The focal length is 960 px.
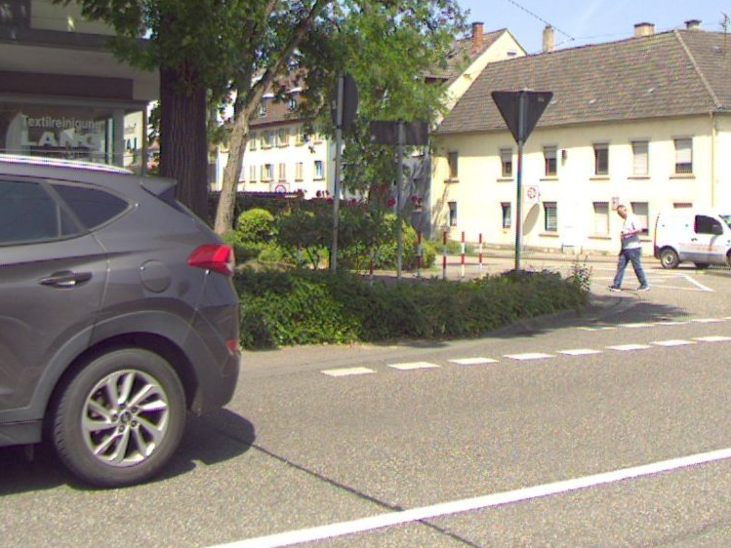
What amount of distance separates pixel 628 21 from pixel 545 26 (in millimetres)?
8136

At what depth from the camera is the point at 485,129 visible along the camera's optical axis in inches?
2195

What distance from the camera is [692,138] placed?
43886mm

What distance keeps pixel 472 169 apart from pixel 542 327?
46381 mm

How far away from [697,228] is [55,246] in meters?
26.5

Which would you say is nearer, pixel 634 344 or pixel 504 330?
pixel 634 344

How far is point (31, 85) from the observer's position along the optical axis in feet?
51.7

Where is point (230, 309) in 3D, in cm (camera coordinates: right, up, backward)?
(-74, -18, -523)

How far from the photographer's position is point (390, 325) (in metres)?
10.6

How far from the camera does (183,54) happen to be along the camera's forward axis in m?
9.42

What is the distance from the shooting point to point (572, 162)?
5020cm

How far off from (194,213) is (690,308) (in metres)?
10.1

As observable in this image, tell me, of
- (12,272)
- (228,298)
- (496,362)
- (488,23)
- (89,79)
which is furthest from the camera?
(488,23)

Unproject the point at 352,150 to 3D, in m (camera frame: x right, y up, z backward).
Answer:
(-0.83, 7.06, -56.59)

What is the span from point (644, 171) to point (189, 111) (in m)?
39.5

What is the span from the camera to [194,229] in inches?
206

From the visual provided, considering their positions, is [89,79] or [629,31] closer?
[89,79]

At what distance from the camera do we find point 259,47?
2875 centimetres

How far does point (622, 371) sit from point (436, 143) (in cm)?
5213

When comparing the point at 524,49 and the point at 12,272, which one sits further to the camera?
the point at 524,49

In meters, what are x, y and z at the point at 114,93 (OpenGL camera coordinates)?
(-4.39, 3.03, -16.33)

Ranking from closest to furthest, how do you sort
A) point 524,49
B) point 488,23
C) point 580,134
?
point 580,134 < point 524,49 < point 488,23

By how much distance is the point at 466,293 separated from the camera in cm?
1156
